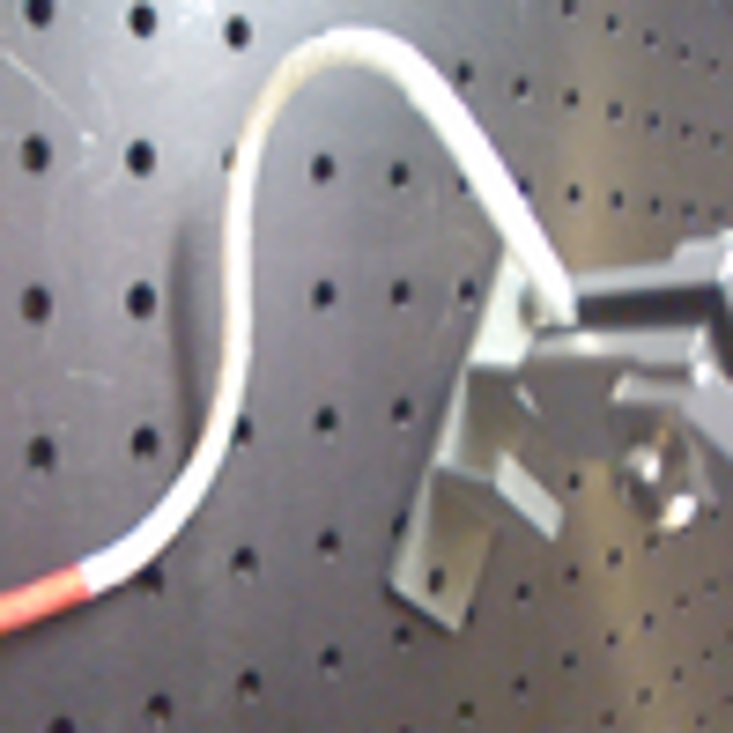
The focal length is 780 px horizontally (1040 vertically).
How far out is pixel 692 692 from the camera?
314 millimetres

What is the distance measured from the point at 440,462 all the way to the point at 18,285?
117mm

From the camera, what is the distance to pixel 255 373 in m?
0.188

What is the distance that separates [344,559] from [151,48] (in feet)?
0.359

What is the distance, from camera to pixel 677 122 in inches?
11.36

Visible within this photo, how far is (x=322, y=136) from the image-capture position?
0.643ft

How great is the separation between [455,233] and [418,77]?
9.7 centimetres

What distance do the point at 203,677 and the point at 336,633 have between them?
0.039 m

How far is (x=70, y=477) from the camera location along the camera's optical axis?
162mm

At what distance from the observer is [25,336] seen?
6.11 inches

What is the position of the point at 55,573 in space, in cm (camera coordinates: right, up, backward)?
(-6.9, -3.4, -16.0)

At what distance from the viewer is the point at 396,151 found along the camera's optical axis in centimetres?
21.0

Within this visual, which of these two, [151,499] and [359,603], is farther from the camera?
[359,603]

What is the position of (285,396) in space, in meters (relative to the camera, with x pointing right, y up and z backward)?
(-0.020, -0.006, -0.193)

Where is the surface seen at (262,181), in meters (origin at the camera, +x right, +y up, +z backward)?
(-0.025, 0.034, -0.187)

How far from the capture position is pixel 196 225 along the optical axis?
177mm

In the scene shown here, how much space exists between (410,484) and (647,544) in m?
0.128

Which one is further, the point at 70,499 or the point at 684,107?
the point at 684,107

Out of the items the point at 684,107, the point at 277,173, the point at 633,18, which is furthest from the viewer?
the point at 684,107

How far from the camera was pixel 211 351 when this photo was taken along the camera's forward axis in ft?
0.593

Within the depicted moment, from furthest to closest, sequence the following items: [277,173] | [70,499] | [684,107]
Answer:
1. [684,107]
2. [277,173]
3. [70,499]

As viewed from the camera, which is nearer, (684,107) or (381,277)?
(381,277)
